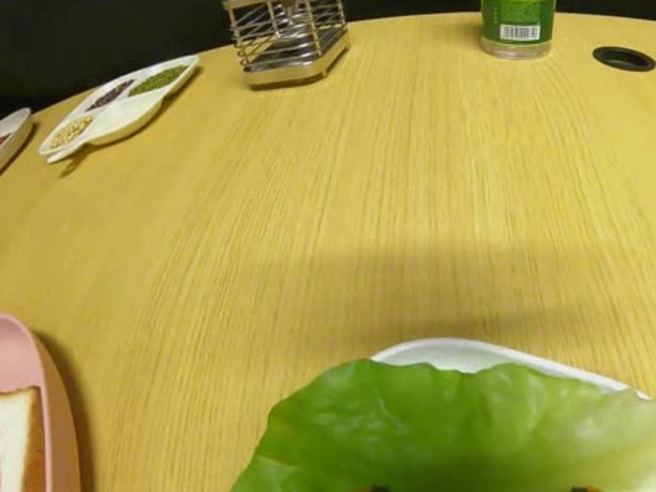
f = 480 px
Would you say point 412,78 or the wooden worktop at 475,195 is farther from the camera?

Point 412,78

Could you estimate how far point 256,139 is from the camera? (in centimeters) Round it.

Approximately 34 centimeters

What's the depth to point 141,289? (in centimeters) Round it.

Approximately 26 centimeters

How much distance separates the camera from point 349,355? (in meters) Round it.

Approximately 0.19 meters

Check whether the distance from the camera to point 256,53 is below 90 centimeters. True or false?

True

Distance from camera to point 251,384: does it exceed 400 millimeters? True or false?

False

